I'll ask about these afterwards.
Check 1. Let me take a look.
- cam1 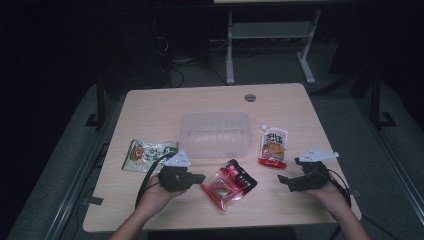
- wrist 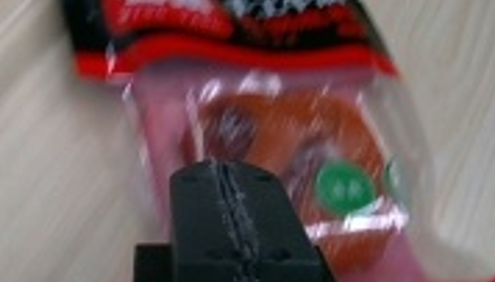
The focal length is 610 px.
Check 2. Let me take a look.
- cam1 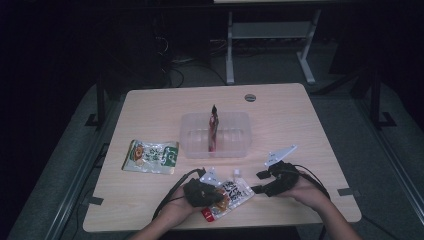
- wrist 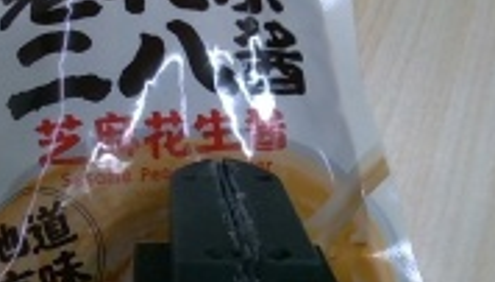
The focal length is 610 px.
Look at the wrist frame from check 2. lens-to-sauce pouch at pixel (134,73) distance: 11.0 centimeters
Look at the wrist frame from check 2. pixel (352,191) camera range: 11.9 centimeters
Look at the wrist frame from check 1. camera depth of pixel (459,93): 23.5 centimeters
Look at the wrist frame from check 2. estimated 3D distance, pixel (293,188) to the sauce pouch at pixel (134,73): 3.6 centimeters
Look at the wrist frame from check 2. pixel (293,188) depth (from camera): 10.0 centimeters
